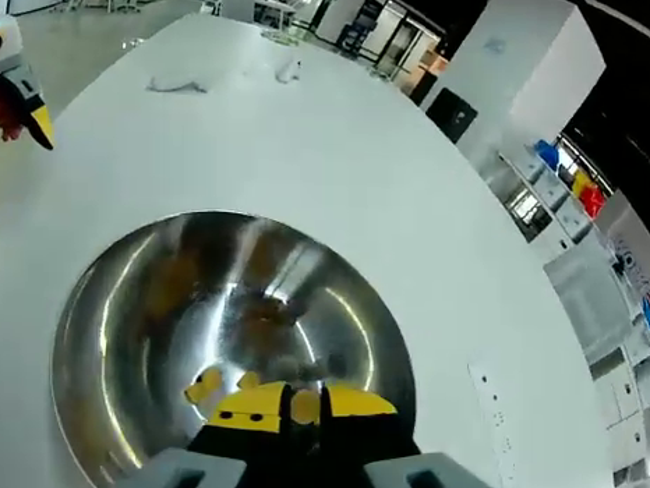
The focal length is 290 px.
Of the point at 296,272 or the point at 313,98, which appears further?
the point at 313,98

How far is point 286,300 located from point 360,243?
0.213 m

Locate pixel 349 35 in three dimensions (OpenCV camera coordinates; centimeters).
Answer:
(64.7, -482.0, 556.2)

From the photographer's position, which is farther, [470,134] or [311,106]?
[470,134]

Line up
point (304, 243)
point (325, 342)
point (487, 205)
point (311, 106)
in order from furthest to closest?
point (487, 205) > point (311, 106) > point (304, 243) > point (325, 342)

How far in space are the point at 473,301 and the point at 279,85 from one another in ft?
2.095

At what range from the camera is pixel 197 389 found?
0.152 meters

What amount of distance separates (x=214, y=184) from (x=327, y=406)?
0.983ft

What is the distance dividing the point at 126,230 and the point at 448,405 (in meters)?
0.382

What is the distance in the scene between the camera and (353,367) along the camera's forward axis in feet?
0.535

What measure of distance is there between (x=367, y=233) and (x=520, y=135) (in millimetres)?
2924

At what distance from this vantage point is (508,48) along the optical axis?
1.955 metres

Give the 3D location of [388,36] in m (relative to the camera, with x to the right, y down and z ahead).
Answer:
(1.529, -4.703, 5.392)

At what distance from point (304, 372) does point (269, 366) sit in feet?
0.077

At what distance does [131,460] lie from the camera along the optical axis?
8.2 cm

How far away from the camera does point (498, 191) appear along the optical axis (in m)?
2.646

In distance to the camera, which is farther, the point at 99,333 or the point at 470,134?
the point at 470,134

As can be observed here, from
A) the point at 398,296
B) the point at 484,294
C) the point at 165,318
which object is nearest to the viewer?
the point at 165,318

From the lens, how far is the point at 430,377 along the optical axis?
0.289 m

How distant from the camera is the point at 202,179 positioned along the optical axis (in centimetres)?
32.4

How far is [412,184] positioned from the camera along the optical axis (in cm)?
59.4

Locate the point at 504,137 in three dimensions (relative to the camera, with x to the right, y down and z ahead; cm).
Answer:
(172.9, -100.8, 230.5)

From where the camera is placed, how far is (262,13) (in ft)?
13.490
